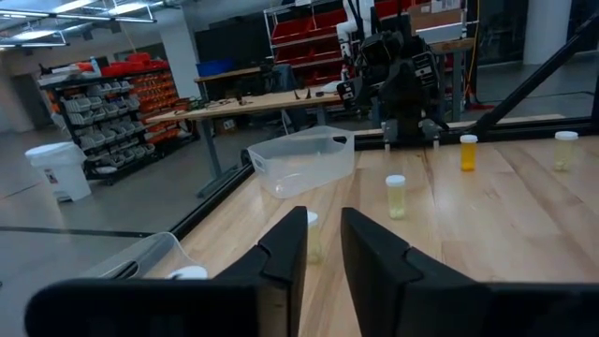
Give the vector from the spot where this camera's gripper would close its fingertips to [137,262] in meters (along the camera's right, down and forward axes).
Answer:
(-0.190, 0.080, 0.219)

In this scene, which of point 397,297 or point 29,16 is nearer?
point 397,297

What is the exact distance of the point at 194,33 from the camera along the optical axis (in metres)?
5.04

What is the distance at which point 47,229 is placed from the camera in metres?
2.71

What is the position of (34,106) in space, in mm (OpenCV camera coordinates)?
(-4462, -1087, 4999)

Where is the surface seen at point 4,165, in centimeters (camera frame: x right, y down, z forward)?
(-447.9, -9.3, 452.0)

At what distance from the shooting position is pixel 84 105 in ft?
11.52

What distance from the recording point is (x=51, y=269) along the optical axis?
2.08m

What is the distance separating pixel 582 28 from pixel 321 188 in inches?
21.86

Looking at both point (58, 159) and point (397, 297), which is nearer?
point (397, 297)

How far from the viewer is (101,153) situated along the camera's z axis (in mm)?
3687

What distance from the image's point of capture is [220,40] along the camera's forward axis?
4.84 metres

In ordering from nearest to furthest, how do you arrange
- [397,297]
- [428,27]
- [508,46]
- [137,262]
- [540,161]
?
[397,297], [137,262], [540,161], [428,27], [508,46]

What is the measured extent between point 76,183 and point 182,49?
3.04 metres

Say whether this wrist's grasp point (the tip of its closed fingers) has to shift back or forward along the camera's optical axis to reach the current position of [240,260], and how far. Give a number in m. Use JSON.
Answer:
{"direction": "back", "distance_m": 0.042}

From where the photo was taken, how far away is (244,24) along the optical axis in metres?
4.62

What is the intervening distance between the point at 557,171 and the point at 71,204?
13.098 ft

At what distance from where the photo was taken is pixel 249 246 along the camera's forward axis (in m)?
0.44

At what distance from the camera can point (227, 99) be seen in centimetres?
301.5

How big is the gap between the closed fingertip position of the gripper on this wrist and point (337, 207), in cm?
40.0

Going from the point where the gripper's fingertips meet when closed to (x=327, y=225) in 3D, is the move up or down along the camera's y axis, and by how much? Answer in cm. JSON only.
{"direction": "down", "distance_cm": 6.2}

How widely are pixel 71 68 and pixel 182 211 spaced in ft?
8.35

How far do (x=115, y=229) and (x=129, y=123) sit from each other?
2.09 meters

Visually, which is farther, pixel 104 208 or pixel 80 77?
pixel 80 77

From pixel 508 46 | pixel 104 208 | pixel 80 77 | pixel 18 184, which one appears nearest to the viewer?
pixel 104 208

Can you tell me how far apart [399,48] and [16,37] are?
21.527 feet

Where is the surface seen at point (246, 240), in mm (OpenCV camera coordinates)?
(-82, 103, 454)
